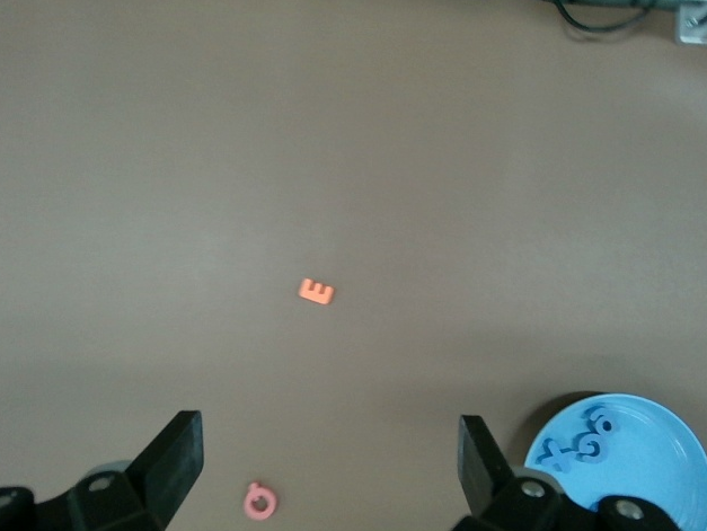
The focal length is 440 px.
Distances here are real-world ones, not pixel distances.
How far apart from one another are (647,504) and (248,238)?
0.432 meters

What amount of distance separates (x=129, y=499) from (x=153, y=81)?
1.643 ft

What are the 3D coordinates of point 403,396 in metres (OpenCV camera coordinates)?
(0.054, 0.141, 0.468)

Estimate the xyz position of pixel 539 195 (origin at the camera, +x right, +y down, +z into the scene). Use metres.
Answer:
(0.206, -0.077, 0.481)

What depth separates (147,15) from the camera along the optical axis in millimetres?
496

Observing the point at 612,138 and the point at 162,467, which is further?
the point at 612,138

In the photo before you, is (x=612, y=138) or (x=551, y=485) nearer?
(x=551, y=485)

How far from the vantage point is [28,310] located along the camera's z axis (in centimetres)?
47.5

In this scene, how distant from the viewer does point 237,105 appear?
1.603ft

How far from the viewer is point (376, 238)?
479mm

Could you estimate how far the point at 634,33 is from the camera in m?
0.494

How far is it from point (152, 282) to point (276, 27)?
317 millimetres

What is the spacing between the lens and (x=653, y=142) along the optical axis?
0.485 m

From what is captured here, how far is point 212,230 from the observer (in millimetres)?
480

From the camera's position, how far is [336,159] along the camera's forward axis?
48.5 centimetres

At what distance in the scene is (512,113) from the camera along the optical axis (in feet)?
1.599

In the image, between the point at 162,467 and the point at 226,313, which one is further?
the point at 226,313

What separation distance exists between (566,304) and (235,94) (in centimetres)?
43.5

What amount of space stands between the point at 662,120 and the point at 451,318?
0.329m

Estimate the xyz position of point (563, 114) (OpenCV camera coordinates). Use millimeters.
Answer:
(236, -170, 487)

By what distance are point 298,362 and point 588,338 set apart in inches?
12.47
